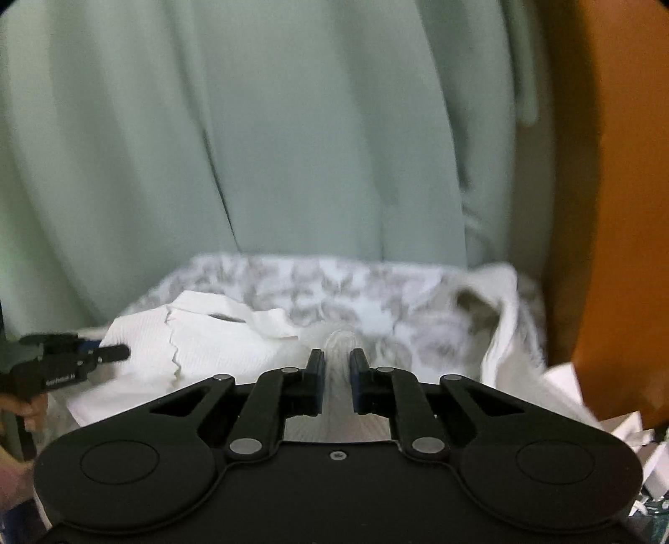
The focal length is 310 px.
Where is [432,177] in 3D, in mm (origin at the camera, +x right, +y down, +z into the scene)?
(104, -119, 327)

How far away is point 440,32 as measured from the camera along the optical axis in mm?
228

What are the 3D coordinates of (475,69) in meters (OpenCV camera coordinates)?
(0.136, -0.216, 0.239)

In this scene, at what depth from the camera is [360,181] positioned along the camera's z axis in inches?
14.72

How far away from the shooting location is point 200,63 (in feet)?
1.16

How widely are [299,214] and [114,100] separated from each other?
1.423 ft

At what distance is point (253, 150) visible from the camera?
417 millimetres

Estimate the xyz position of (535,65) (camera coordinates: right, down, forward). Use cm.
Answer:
(18.7, -20.8, 19.9)

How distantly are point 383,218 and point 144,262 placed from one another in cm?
50.0

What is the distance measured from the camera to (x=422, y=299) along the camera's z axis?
347 millimetres

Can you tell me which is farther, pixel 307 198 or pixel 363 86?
pixel 307 198

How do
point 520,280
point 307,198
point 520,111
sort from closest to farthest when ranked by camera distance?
point 520,111, point 520,280, point 307,198

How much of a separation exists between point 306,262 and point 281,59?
303 millimetres

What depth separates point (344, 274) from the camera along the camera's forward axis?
1.425 feet

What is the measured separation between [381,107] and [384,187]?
0.10m

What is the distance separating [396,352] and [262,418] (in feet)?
0.77

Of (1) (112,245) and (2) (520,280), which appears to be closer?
(2) (520,280)

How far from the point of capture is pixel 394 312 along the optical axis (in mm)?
339

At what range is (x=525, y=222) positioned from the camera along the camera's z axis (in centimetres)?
30.7

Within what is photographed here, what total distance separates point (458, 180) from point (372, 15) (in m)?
0.21

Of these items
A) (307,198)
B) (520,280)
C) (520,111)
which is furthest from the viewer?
(307,198)

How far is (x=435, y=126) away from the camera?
28.9cm

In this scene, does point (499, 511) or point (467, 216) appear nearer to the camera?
point (499, 511)
